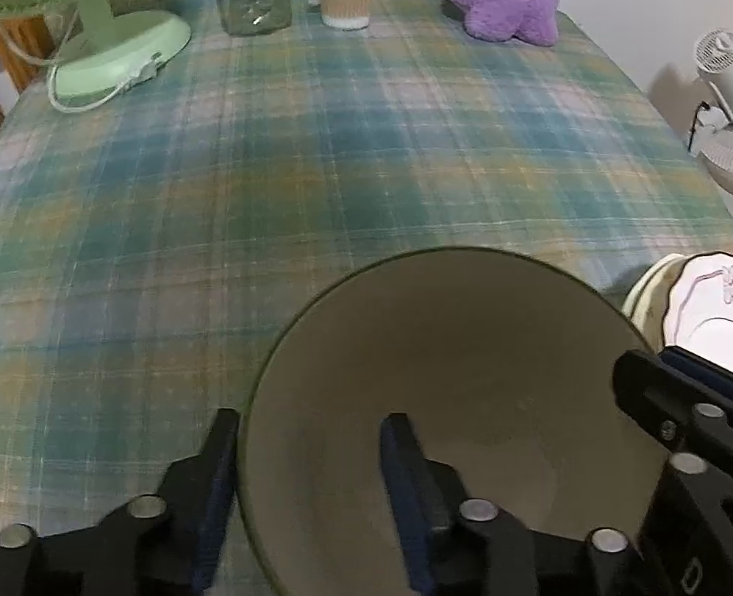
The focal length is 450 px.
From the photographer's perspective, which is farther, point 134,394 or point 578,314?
point 134,394

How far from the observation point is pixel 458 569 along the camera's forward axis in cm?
6.6

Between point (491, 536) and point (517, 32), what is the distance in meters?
0.515

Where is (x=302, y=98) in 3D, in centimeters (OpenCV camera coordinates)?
(-4.9, -16.3, 34.0)

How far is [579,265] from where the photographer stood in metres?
0.265

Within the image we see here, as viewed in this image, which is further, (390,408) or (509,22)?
(509,22)

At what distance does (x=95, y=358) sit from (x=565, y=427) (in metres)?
0.226

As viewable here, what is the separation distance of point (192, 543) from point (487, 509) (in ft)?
0.174

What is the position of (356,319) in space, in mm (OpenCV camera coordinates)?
(-3, 6, 132)

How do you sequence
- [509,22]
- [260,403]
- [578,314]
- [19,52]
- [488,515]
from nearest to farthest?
[488,515] → [260,403] → [578,314] → [19,52] → [509,22]

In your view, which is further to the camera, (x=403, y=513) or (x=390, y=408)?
(x=390, y=408)

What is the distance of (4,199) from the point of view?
0.892 feet

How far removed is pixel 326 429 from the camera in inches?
4.87

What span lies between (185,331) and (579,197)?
27.8cm

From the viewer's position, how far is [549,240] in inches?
10.78

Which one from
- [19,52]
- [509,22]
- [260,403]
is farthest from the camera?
[509,22]

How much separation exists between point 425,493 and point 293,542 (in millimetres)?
39

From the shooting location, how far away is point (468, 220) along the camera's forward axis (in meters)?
0.278

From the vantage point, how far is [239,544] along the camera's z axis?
6.80 inches

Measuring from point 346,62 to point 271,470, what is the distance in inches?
14.79

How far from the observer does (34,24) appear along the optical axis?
0.390m

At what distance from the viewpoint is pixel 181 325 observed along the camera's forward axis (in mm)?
227

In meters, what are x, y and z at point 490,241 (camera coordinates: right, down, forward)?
(0.076, -0.034, 0.270)
